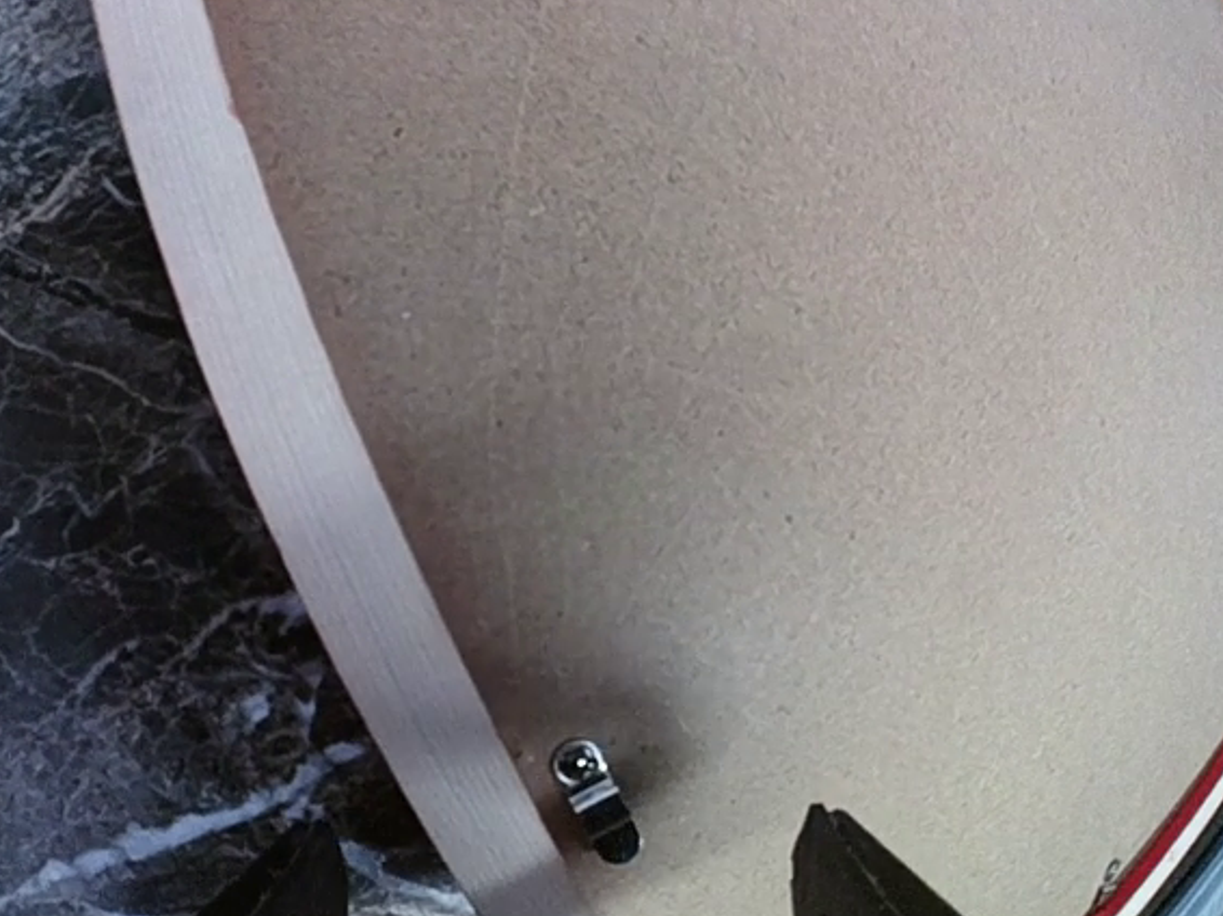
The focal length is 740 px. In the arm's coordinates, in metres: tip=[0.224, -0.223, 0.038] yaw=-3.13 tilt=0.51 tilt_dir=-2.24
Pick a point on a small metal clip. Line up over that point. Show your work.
Small metal clip: at (580, 768)
Where the gripper would land: (559, 843)
Offset right in the picture ~ 0.010 m
Offset up in the picture ~ 0.003 m
Picture right, in the arm's axes = (cos(yaw), sin(yaw)) = (cos(-3.13), sin(-3.13)) = (-1.000, -0.012)
Picture up, in the arm's axes = (-sin(yaw), cos(yaw)) = (0.012, -1.000)
Move = offset right * picture right + offset up * picture up = 0.010 * (-1.000, -0.012) + 0.003 * (0.012, -1.000) = (-0.010, -0.003) m
Target = tip + move = (0.224, -0.223) + (-0.010, -0.003) = (0.214, -0.226) m
Length of the move = sqrt((-0.010)**2 + (-0.003)**2) = 0.010 m
Lined up before moving (within 0.02 m)? 0.010 < 0.02, so yes
